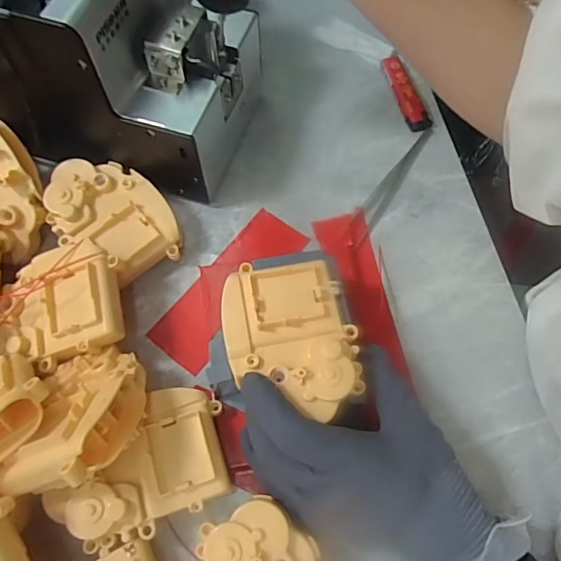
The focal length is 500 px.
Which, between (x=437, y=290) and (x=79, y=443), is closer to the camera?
(x=79, y=443)

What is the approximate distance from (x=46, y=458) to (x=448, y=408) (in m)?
0.238

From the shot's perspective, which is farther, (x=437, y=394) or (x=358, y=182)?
(x=358, y=182)

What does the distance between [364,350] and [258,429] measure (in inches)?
3.17

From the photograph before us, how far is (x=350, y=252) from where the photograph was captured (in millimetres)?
366

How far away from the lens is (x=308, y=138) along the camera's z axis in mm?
418

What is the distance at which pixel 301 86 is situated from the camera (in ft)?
1.458

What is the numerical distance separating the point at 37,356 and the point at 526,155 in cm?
32.7

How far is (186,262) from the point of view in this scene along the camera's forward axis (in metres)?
0.369

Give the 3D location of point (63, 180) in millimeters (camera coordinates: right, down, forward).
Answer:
(-155, -71, 354)

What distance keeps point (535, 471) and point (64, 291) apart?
12.38 inches

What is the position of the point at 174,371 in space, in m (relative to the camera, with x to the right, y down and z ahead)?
(-0.072, 0.062, 0.335)

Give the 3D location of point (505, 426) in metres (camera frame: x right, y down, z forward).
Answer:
(0.145, 0.094, 0.318)

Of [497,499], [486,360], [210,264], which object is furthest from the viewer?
[210,264]

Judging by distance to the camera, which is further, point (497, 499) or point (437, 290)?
point (437, 290)

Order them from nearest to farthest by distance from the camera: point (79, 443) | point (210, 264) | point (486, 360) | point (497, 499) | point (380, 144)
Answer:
point (79, 443) → point (497, 499) → point (486, 360) → point (210, 264) → point (380, 144)

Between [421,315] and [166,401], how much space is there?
182 mm

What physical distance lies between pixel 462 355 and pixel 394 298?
59 millimetres

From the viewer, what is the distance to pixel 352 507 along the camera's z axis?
0.254 meters

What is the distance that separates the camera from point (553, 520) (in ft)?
0.966

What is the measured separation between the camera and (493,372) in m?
0.331

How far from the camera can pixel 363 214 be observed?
0.385 meters

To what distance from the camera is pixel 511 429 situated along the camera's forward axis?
0.317m
